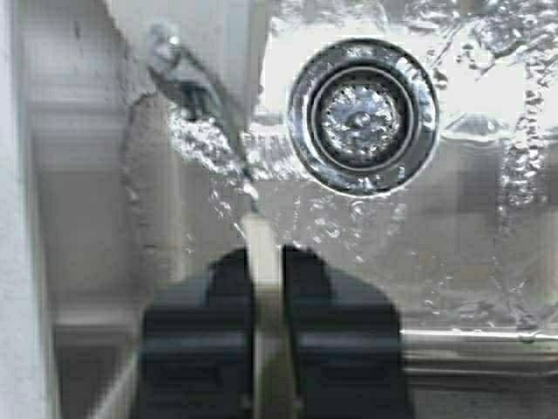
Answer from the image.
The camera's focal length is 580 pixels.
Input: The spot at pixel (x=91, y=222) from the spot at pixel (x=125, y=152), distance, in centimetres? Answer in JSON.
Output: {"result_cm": 4.6}
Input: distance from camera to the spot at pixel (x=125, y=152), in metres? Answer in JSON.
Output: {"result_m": 0.338}
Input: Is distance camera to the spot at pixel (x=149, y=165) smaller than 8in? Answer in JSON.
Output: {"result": false}
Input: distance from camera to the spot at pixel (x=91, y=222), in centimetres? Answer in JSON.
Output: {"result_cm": 32.2}
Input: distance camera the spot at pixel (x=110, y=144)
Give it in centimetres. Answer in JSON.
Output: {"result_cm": 33.2}
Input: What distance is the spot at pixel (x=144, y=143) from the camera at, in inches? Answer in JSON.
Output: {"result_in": 14.2}
